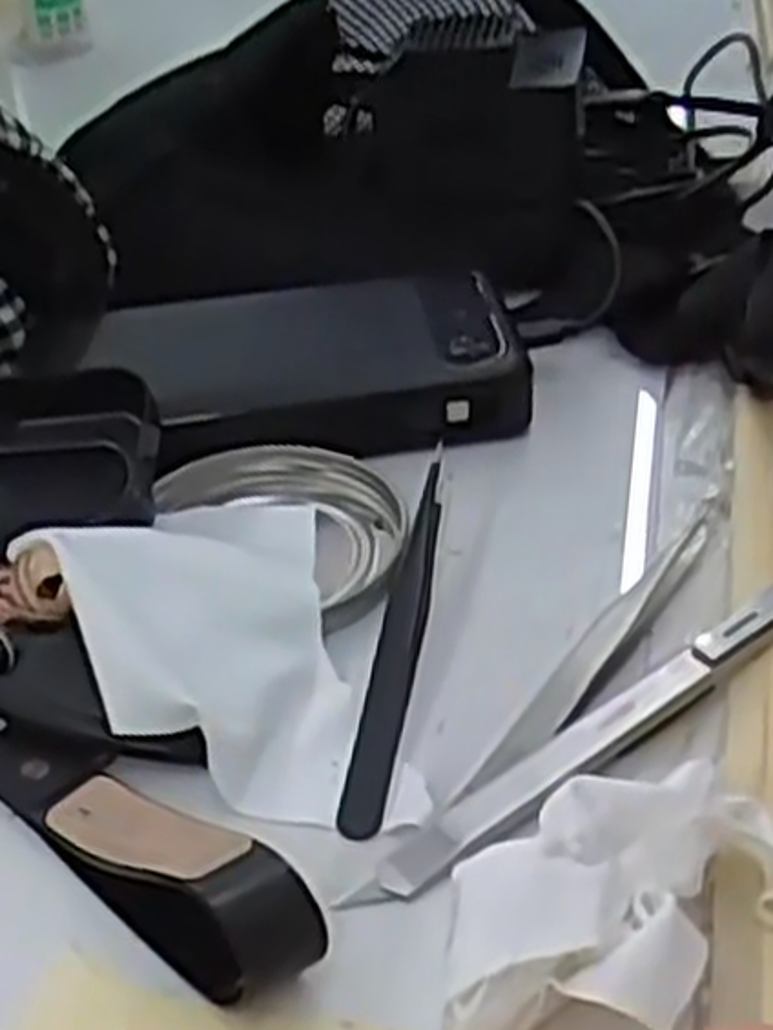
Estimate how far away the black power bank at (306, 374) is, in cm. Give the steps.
Edge pixels: (82, 366), (504, 315)
Actual span ≈ 13.5 cm
Span in the image = √((504 − 82)² + (366 − 315)²) = 425 px
Focal length ≈ 1380 px
Distance = focal length × actual span ÷ span in the image = 1380 × 13.5 ÷ 425 = 43.8 cm
